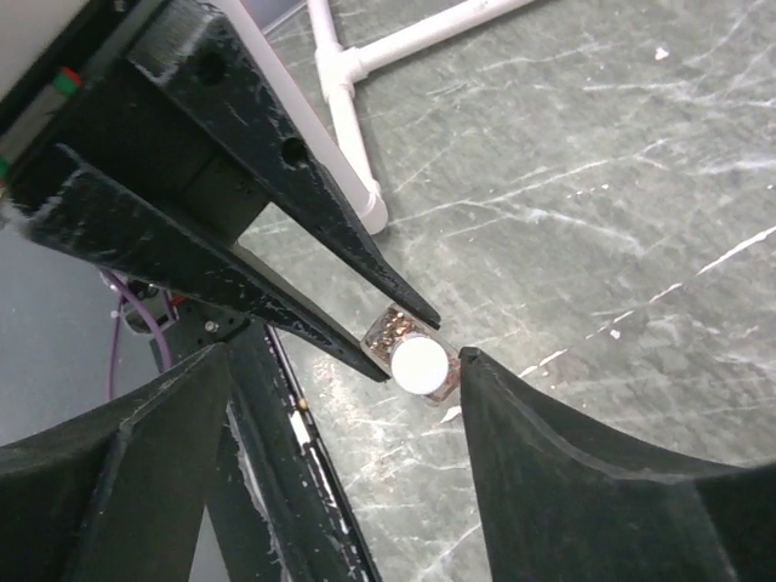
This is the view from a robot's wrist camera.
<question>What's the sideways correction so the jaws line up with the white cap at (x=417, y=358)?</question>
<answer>Around 0.021 m right.</answer>
